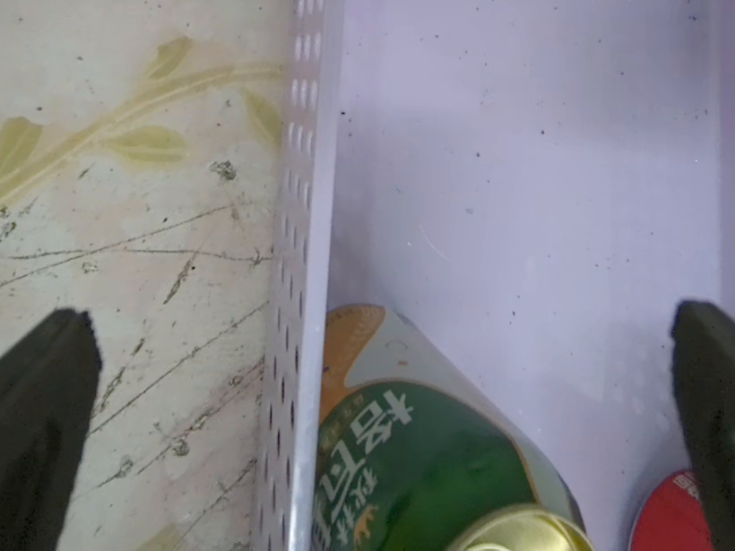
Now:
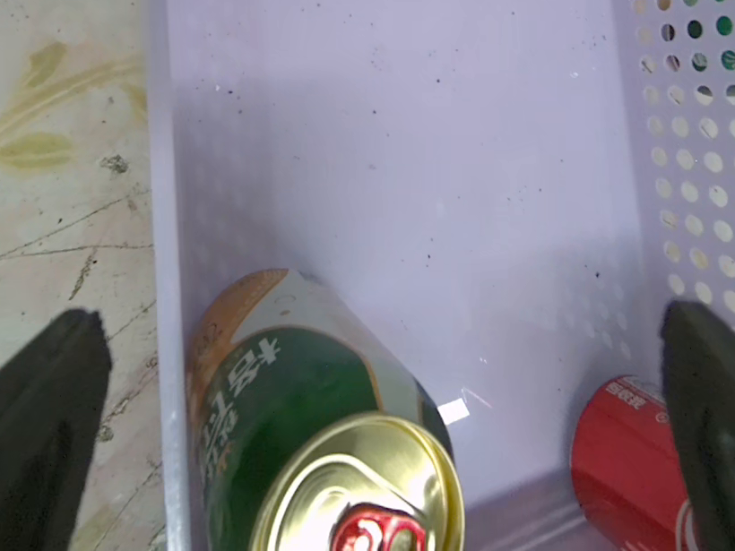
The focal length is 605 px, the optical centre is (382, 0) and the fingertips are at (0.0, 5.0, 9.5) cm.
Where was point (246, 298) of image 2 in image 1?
[351, 336]
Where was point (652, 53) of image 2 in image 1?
out of view
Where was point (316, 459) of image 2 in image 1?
[472, 546]
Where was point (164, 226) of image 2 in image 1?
[317, 249]
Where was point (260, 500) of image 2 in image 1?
out of view
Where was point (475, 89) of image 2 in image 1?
[577, 146]
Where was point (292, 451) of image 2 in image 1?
[450, 536]
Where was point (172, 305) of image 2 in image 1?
[318, 338]
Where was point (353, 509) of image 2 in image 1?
out of view
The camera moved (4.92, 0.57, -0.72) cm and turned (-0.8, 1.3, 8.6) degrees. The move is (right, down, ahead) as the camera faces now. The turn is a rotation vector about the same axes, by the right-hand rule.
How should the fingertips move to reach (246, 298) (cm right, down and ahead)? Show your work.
In image 1: (351, 336)
Lens distortion: small
Corrected for the turn = (351, 336) rotated by (0.8, -1.3, -8.6) degrees = (387, 327)
Disparity in x = 387 - 246 = 141 px
Pixels from centre = 387 - 382 = 5 px
Depth = (focal length * move right - pixels from centre * move ahead) / disparity = (605 * 4.92 - 5 * (-0.72)) / 141 = (2976.6 - (-3.6)) / 141 = 2980.2 / 141 = 21.1 cm
Right of the camera ≈ -4.7 cm
Down from the camera ≈ 9.8 cm
Offset = (right, down, depth) - fingertips = (-4.7, 9.8, 21.1) - (0.0, 5.0, 9.5) = (-4.7, 4.8, 11.6) cm
Between the fingers? no
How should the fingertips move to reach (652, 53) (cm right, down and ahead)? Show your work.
In image 1: out of view, so can't triangulate
Depth by eye ≈ 31.5 cm
Right of the camera ≈ 14.1 cm
Down from the camera ≈ 2.6 cm
Offset = (right, down, depth) - fingertips = (14.1, 2.6, 31.5) - (0.0, 5.0, 9.5) = (14.1, -2.4, 22.0) cm
Between the fingers? no
